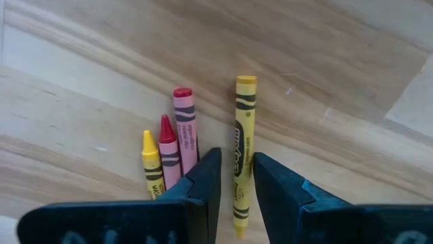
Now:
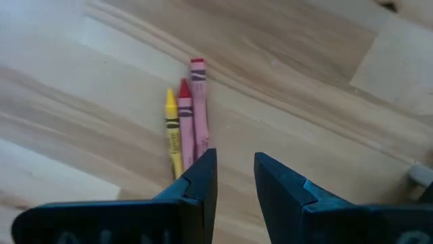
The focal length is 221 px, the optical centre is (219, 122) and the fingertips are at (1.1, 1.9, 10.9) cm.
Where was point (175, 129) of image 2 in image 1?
[157, 181]
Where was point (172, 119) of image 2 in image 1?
[153, 169]
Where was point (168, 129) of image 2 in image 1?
[148, 181]
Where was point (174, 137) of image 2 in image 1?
[156, 190]
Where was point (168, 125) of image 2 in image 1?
[148, 176]
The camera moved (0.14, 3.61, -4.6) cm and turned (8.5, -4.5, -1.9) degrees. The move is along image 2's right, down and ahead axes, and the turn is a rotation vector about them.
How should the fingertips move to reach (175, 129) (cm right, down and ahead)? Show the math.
Same point in image 1: (157, 181)
Lens distortion: small
Without the rotation = (157, 181) rotated by (-8.5, 4.5, 1.9) degrees = (170, 214)
Disparity in y = 214 - 129 = 85 px
Pixels from centre = 214 - 122 = 92 px
Depth = (focal length · move down - pixels from centre · move ahead) / disparity = (221 · 3.61 - 92 · (-4.6)) / 85 = (797.81 - (-423.2)) / 85 = 1221.01 / 85 = 14.4 cm
Right of the camera = (x - centre x) · depth / focal length = (175 - 219) · 14.4 / 221 = -2.9 cm
Down from the camera = (y - centre y) · depth / focal length = (129 - 122) · 14.4 / 221 = 0.5 cm
Offset = (right, down, depth) - fingertips = (-2.9, 0.5, 14.4) - (1.1, 1.9, 10.9) = (-4.0, -1.4, 3.5) cm
Between the fingers? no
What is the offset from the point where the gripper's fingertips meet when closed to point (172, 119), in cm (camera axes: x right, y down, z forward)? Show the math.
Same point in image 1: (153, 169)
Lens distortion: small
Without the rotation = (153, 169) rotated by (-8.5, 4.5, 1.9) degrees = (167, 201)
Disparity in y = 201 - 119 = 82 px
Pixels from centre = 201 - 122 = 79 px
Depth = (focal length · move down - pixels from centre · move ahead) / disparity = (221 · 3.61 - 79 · (-4.6)) / 82 = (797.81 - (-363.4)) / 82 = 1161.21 / 82 = 14.2 cm
Right of the camera = (x - centre x) · depth / focal length = (172 - 219) · 14.2 / 221 = -3.0 cm
Down from the camera = (y - centre y) · depth / focal length = (119 - 122) · 14.2 / 221 = -0.2 cm
Offset = (right, down, depth) - fingertips = (-3.0, -0.2, 14.2) - (1.1, 1.9, 10.9) = (-4.1, -2.1, 3.3) cm
Between the fingers? no
